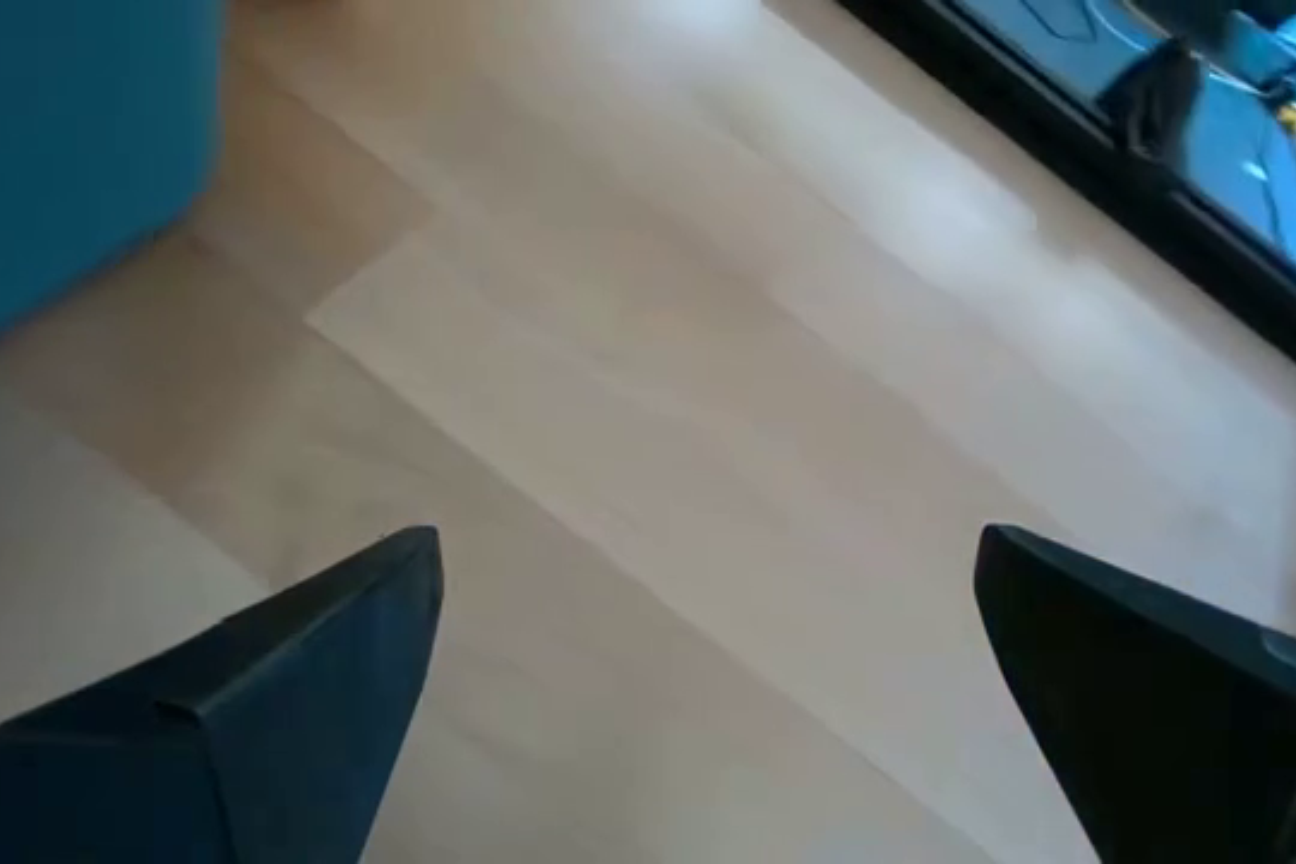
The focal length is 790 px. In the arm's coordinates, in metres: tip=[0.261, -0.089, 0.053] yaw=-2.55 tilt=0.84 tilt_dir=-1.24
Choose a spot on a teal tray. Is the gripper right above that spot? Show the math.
Teal tray: pixel (30, 169)
Spot straight below the gripper: (609, 649)
Error right in the picture ≈ -0.107 m
Error up in the picture ≈ 0.058 m
Picture right, in the arm's axes = (cos(yaw), sin(yaw)) = (cos(-2.55), sin(-2.55)) = (-0.830, -0.558)
Picture up, in the arm's axes = (-sin(yaw), cos(yaw)) = (0.558, -0.830)
Move = error right × picture right + error up × picture up = -0.107 × (-0.830, -0.558) + 0.058 × (0.558, -0.830) = (0.121, 0.012) m
New position = tip + move = (0.261, -0.089) + (0.121, 0.012) = (0.382, -0.077) m
Length of the move = √(0.121² + 0.012²) = 0.122 m
Lined up (within 0.02 m)? 0.122 ≥ 0.02, so no
